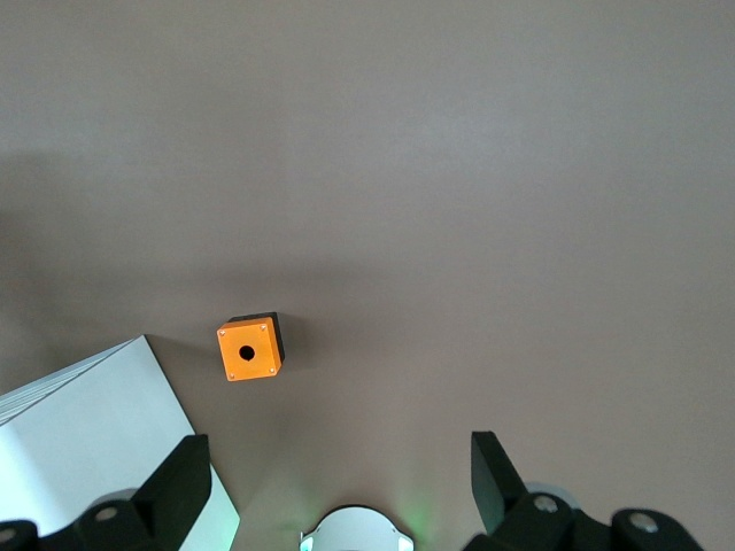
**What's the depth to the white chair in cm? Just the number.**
White chair not visible

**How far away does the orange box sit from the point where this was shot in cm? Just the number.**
62.8

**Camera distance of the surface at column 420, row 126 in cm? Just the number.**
61.0

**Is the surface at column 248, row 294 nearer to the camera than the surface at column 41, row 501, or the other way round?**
surface at column 41, row 501

